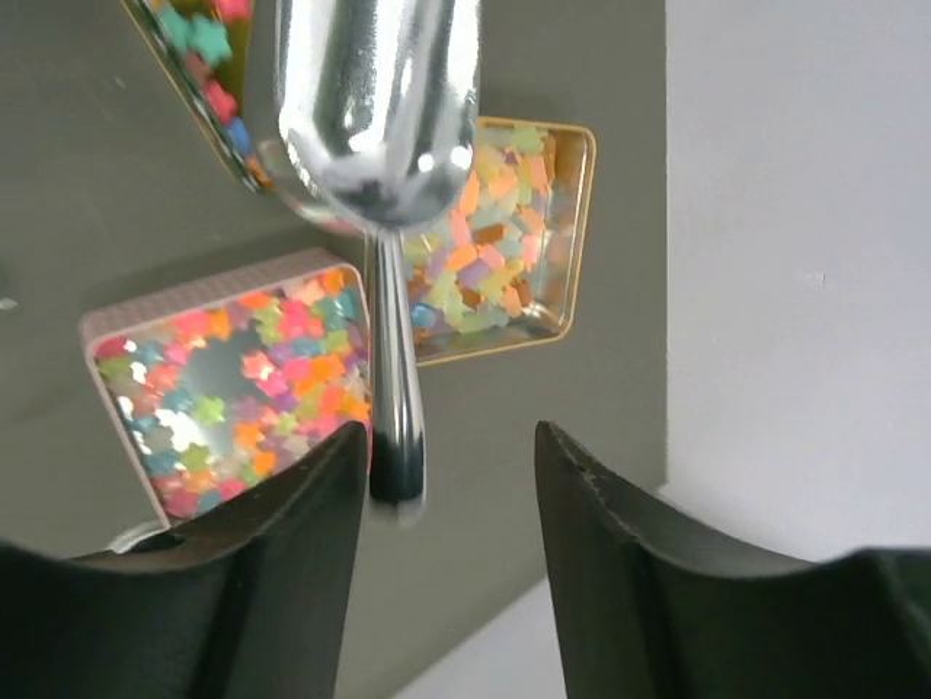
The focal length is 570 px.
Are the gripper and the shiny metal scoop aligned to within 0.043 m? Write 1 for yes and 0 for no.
0

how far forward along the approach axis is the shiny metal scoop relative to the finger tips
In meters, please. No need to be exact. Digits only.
0.04

